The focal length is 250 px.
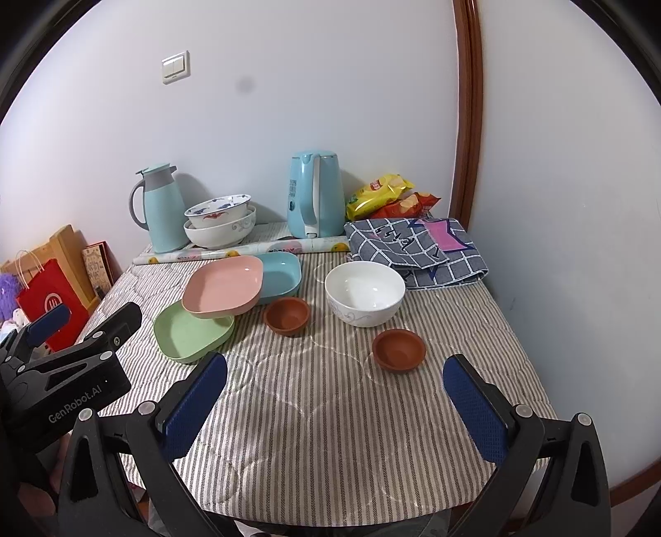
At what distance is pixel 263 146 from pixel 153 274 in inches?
17.41

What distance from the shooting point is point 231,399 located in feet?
0.950

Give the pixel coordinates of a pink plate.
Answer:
[224, 286]

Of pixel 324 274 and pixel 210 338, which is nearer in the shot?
pixel 210 338

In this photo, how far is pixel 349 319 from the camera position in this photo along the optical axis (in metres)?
0.361

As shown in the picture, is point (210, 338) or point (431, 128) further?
point (431, 128)

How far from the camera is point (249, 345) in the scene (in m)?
0.366

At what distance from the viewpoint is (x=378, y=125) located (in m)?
0.584

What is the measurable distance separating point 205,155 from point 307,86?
13.31 inches

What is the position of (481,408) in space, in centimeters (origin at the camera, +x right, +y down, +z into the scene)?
(5.3, 4.6, 7.3)

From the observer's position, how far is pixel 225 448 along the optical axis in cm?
23.5

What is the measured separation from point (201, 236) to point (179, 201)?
175mm

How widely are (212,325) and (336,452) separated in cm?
28.6

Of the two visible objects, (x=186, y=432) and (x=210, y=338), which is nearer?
(x=186, y=432)

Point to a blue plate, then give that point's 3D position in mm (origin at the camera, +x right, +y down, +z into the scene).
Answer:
(281,276), at (-108, -10, 498)

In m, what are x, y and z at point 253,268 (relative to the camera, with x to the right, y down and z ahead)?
(-0.146, -0.023, 0.436)

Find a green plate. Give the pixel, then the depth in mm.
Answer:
(193, 331), 382 mm

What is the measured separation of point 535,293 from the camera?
0.432 meters

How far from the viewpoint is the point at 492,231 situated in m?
0.584

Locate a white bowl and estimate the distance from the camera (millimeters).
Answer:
[364,293], 428 millimeters

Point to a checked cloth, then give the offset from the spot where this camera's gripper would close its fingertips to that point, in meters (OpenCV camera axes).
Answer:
[417, 252], offset (0.165, -0.096, 0.368)

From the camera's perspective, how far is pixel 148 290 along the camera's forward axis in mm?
476
